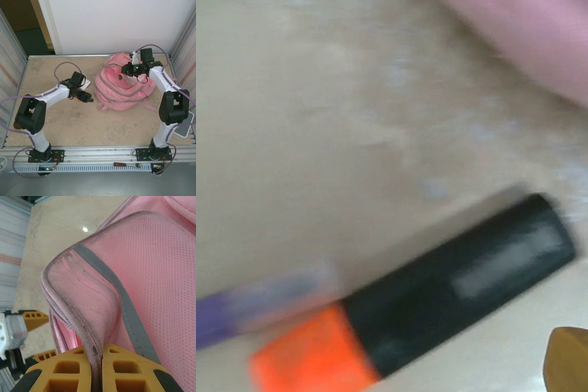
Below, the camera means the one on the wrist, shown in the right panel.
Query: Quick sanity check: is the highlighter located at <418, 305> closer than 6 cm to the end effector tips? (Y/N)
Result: Y
